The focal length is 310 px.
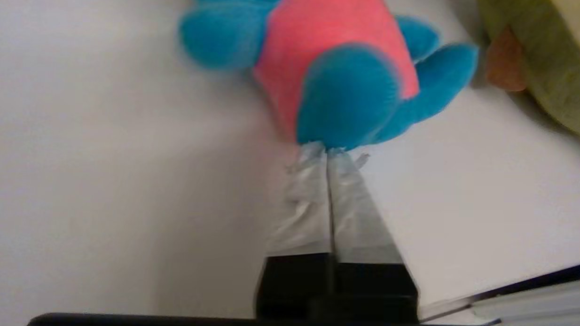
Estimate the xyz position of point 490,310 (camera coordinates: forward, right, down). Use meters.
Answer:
(0.168, 0.113, 0.083)

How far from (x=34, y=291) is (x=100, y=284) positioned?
2.6 centimetres

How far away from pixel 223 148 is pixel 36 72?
135 millimetres

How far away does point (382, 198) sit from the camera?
7.67 inches

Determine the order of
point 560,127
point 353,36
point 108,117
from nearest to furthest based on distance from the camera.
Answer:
point 353,36 < point 108,117 < point 560,127

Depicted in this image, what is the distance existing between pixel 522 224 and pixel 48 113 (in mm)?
312

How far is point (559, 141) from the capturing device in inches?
10.00

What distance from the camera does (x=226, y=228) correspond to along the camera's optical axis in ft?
0.545

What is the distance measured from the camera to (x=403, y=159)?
0.217 meters

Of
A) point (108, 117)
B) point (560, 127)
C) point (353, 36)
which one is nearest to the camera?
point (353, 36)

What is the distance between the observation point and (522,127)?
0.257 metres

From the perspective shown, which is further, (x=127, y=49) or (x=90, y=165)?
(x=127, y=49)

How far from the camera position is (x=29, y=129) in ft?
0.585

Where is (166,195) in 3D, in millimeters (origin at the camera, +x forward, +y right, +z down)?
(171, -68, 18)

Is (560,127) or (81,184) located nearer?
(81,184)

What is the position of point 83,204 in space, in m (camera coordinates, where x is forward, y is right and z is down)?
(0.160, -0.107, 0.022)

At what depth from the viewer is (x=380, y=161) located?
8.33 inches

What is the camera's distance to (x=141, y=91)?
0.209m

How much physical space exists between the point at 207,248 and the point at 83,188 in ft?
0.246

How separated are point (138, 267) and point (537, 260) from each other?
9.17 inches

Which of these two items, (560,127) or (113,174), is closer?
(113,174)

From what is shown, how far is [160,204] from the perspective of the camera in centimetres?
16.7

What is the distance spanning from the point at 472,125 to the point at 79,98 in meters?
0.290
